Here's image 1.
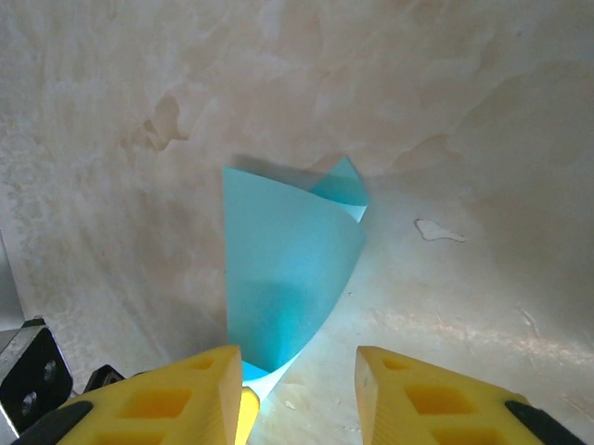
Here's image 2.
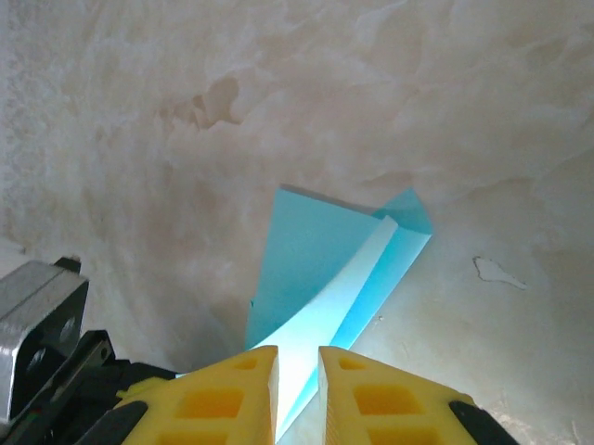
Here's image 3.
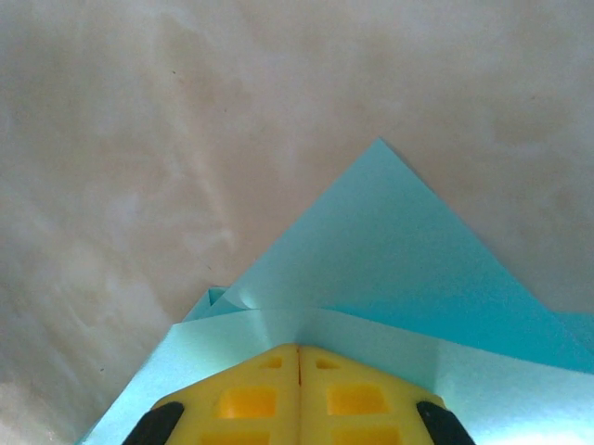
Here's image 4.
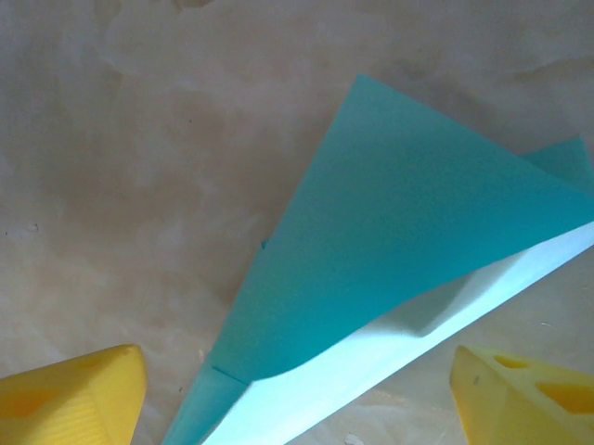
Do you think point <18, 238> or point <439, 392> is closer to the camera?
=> point <439, 392>
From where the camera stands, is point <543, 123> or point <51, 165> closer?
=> point <543, 123>
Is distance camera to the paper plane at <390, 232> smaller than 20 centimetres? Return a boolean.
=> True
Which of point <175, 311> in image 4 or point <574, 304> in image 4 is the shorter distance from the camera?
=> point <574, 304> in image 4
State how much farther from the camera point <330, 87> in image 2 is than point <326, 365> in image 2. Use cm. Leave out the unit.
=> 7.7
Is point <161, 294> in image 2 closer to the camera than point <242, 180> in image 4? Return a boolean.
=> False
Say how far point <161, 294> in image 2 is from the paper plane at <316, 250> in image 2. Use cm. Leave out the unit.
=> 12.9
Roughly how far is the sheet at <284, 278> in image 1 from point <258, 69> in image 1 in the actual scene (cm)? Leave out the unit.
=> 9.2
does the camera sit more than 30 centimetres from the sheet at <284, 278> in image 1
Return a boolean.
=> False
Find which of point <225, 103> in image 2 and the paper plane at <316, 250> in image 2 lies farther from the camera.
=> point <225, 103> in image 2
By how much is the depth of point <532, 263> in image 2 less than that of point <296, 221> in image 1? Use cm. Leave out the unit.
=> 4.5
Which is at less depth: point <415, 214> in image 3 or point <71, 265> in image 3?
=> point <415, 214> in image 3
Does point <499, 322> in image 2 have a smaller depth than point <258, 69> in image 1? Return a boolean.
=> True
